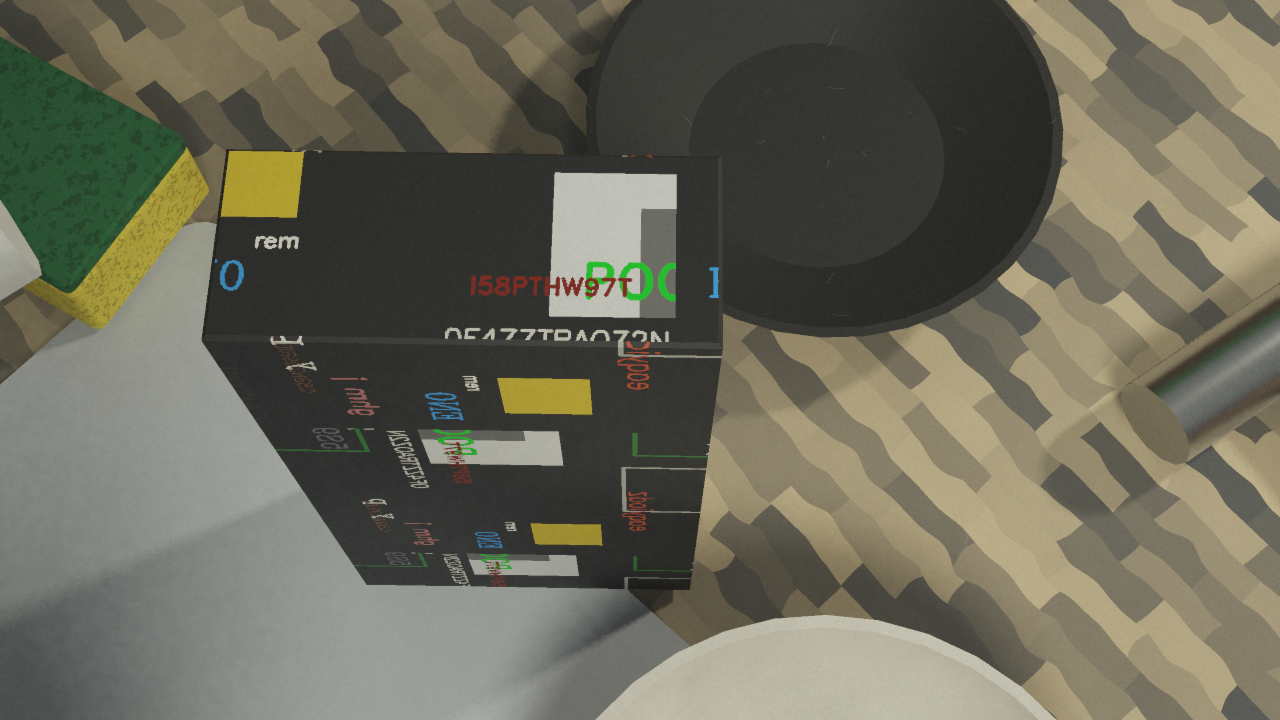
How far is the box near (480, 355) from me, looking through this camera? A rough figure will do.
0.27 m
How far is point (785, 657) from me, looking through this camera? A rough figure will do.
0.39 m
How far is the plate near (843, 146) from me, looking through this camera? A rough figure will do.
0.48 m
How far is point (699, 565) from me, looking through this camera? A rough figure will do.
0.44 m
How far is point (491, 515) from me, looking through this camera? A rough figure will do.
0.36 m
